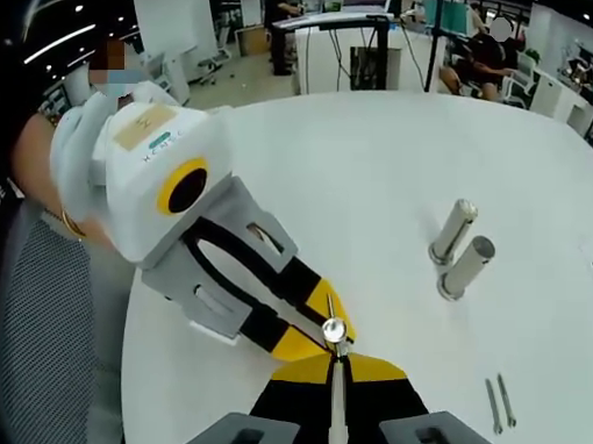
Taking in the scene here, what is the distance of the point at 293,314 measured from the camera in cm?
18.6

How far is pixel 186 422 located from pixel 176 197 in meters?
0.177

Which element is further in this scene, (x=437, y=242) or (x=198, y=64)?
(x=198, y=64)

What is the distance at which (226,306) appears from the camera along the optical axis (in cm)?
12.5

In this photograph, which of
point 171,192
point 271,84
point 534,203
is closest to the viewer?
point 171,192

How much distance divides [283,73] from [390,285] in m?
3.704

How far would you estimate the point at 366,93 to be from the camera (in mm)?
452

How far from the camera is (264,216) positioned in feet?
0.491

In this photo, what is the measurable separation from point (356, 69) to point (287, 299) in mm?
2279

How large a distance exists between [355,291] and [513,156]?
0.375 m

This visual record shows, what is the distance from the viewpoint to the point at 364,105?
0.411m

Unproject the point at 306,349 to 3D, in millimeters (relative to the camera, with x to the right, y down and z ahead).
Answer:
(4, 72, 127)

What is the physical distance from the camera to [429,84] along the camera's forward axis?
4.624 ft

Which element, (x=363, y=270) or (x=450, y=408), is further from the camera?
(x=363, y=270)

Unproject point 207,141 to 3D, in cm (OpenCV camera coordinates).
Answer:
(-3.5, -3.1, 8.7)

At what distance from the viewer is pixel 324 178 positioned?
284mm

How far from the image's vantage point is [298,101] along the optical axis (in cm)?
44.9

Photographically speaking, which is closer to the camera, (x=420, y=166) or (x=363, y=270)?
(x=363, y=270)

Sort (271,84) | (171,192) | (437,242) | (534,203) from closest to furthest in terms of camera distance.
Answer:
(171,192) → (437,242) → (534,203) → (271,84)

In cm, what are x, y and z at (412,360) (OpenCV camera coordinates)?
(8.3, 10.2, 14.6)

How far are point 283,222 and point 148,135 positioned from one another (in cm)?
18.1

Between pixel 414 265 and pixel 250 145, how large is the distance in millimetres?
281

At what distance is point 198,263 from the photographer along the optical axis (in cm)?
12.7
